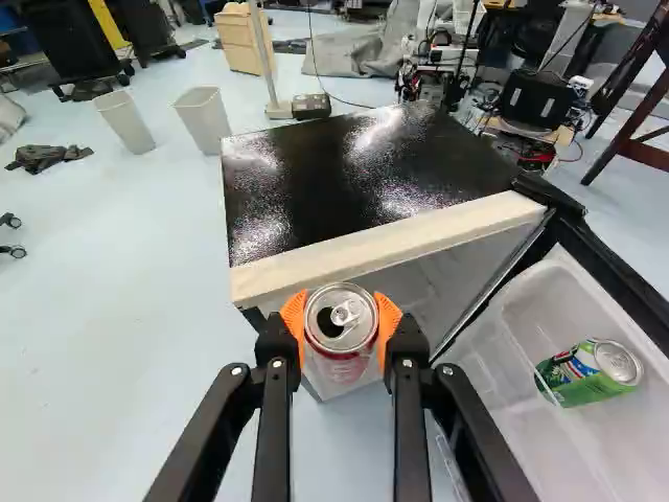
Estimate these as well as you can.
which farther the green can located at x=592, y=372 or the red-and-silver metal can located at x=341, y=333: green can
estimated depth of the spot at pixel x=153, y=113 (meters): 2.521
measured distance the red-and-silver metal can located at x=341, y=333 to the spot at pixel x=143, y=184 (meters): 2.246
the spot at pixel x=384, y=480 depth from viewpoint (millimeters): 780
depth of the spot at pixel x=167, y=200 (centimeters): 166.8
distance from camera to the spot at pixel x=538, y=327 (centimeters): 41.2
